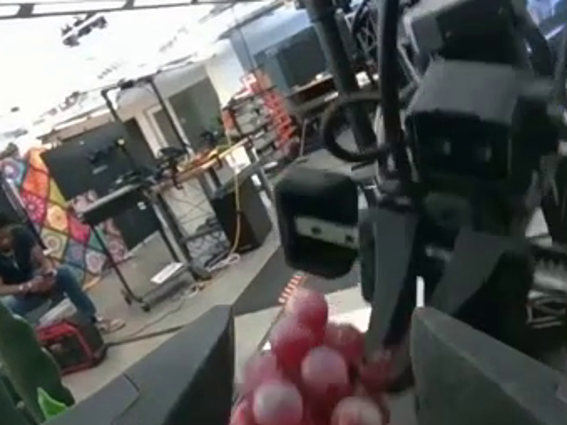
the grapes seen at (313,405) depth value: 7in.
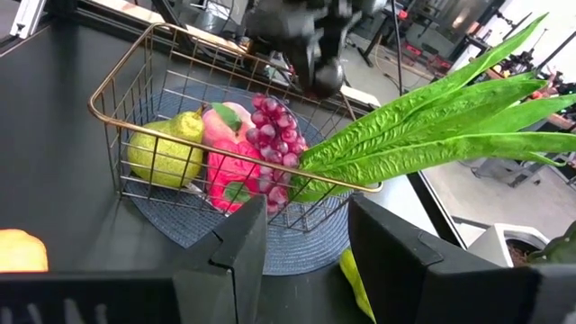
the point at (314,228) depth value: 15in.
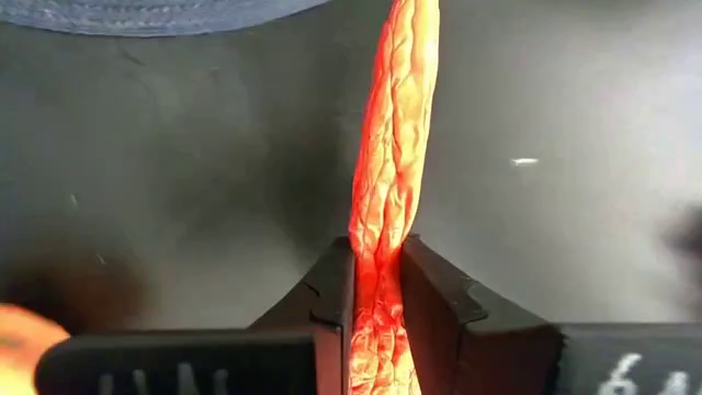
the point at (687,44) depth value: 8in.
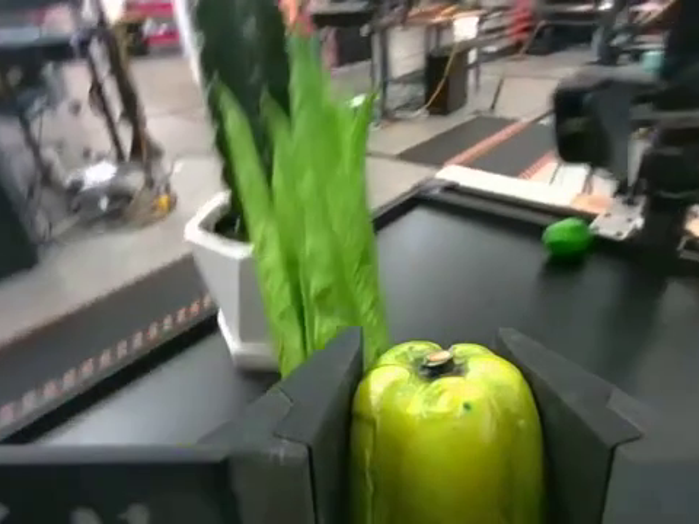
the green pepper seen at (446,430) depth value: 3in.
